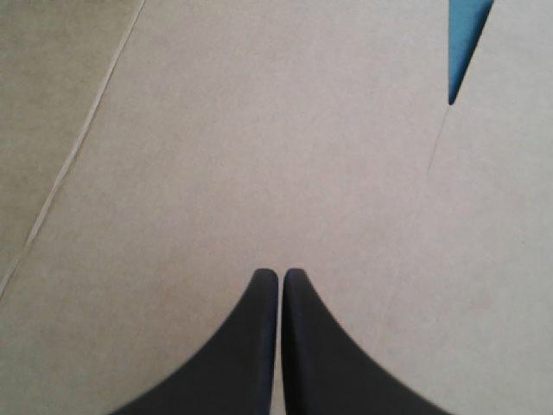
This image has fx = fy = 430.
### Please estimate how far the notch near x=467, y=44 lies from the lid near x=260, y=130.
A: 0.489 m B: 0.318 m C: 0.207 m D: 0.135 m
D

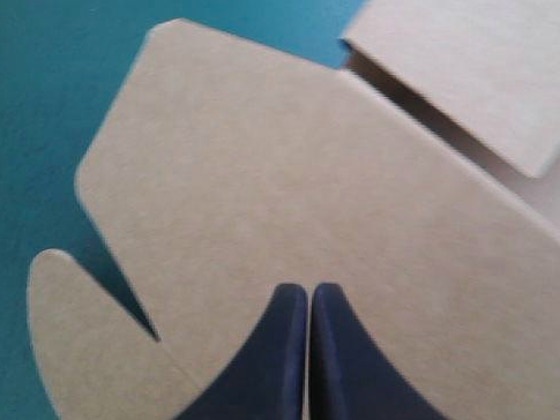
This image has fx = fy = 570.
### Please estimate how far the surface at x=559, y=180 lies from the surface at x=97, y=263.
A: 0.404 m B: 0.568 m C: 0.287 m D: 0.205 m
C

